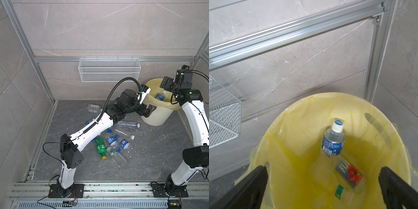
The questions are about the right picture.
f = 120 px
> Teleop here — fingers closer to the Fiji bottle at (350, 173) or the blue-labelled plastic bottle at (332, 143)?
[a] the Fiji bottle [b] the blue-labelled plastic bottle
[b] the blue-labelled plastic bottle
